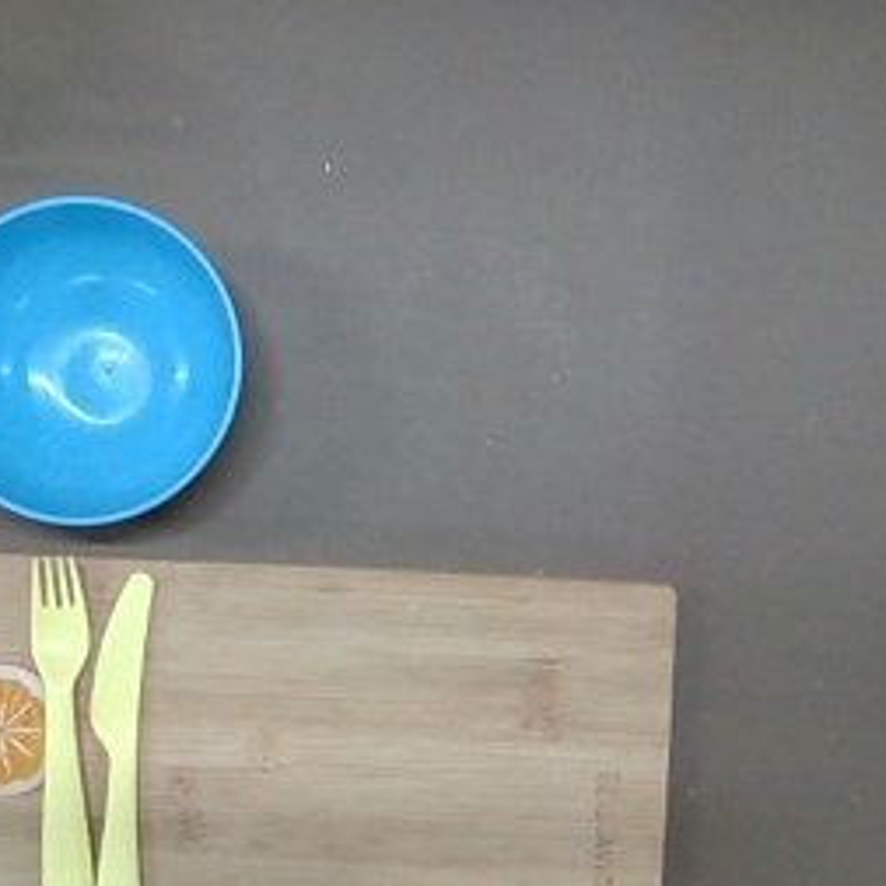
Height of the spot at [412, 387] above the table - 0.0 in.
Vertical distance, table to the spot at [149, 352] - 0.6 in.
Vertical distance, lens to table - 23.7 in.
